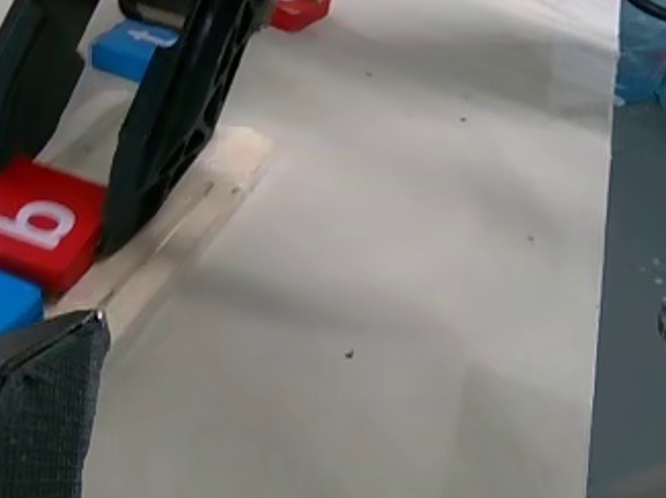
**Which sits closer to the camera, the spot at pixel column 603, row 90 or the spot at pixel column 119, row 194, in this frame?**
I'd say the spot at pixel column 119, row 194.

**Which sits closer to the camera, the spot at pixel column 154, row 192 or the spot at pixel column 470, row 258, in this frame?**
I'd say the spot at pixel column 154, row 192.

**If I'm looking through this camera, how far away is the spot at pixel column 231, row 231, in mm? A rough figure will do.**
I'd say 229 mm.

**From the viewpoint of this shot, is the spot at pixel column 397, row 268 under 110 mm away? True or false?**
false

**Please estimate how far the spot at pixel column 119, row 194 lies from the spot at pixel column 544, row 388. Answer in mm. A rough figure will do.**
Best guess: 115 mm.

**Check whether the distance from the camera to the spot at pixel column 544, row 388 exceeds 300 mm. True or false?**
false

